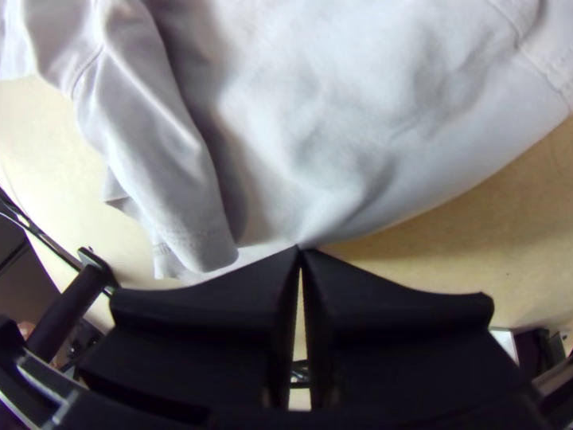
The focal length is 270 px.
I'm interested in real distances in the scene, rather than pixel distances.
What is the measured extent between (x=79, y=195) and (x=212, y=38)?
0.509ft

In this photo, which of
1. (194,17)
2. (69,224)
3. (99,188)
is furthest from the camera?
(69,224)

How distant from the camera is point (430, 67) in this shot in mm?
57

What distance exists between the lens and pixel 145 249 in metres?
0.16

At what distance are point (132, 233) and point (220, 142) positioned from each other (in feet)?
0.33

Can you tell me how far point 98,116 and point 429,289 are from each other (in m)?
0.15

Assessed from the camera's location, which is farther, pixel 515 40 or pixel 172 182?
pixel 172 182

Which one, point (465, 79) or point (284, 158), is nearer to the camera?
point (465, 79)

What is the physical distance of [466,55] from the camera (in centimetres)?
5.2

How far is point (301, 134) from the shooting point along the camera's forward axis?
0.08m

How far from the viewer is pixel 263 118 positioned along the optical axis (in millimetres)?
82

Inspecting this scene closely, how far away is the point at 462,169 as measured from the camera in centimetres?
7.3

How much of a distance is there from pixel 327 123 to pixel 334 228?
3.9cm

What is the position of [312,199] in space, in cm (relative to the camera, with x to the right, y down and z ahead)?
(0.9, -0.5, 9.6)

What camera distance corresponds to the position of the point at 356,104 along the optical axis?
7.1 cm

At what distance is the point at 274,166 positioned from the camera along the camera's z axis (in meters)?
0.09

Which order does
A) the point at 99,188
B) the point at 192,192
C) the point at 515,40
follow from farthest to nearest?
the point at 99,188
the point at 192,192
the point at 515,40

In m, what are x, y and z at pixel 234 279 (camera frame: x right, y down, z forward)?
(-0.013, 0.016, 0.065)

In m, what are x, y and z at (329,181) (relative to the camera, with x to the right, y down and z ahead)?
(0.014, -0.011, 0.088)

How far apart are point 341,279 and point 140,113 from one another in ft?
0.26

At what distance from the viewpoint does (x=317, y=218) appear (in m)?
0.10

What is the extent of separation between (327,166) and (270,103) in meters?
0.03

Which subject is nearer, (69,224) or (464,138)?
(464,138)
